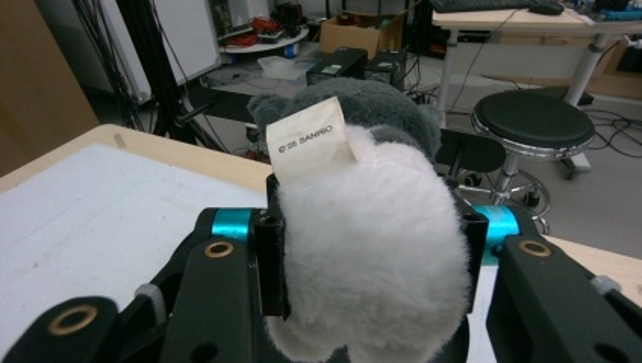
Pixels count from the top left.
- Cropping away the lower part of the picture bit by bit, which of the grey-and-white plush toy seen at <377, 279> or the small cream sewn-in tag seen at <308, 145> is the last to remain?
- the small cream sewn-in tag
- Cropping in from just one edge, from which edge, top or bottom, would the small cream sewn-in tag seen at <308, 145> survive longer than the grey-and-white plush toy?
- bottom
